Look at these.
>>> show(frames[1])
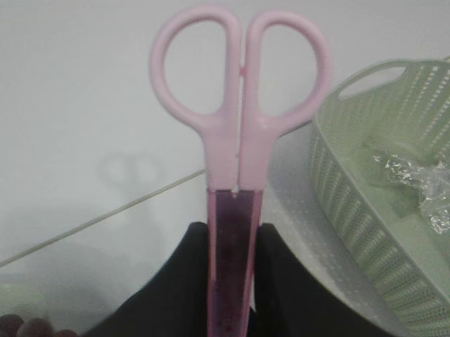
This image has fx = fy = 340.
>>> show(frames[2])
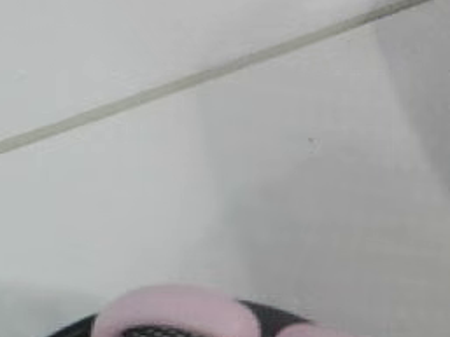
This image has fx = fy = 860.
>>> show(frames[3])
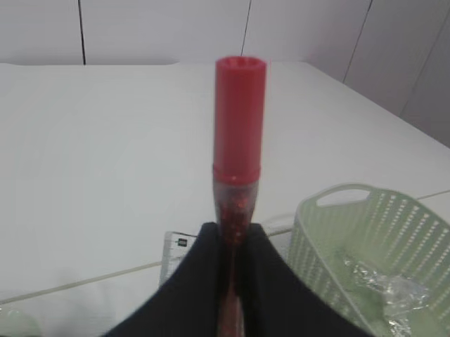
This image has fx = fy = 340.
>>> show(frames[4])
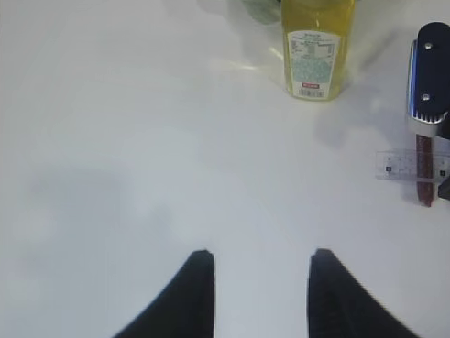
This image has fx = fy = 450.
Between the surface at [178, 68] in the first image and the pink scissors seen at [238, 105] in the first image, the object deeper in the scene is the surface at [178, 68] in the first image.
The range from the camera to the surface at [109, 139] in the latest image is 0.508 meters.
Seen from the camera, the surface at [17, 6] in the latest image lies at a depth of 0.591 meters.
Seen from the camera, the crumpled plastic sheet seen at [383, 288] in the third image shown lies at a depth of 0.329 meters.
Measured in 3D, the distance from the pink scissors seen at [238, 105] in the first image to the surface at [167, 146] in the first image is 0.259 meters.
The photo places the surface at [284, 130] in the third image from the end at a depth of 0.281 meters.
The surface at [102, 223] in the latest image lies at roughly 0.477 meters from the camera.
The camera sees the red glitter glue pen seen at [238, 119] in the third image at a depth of 0.091 meters.
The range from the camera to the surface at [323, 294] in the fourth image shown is 0.096 meters.
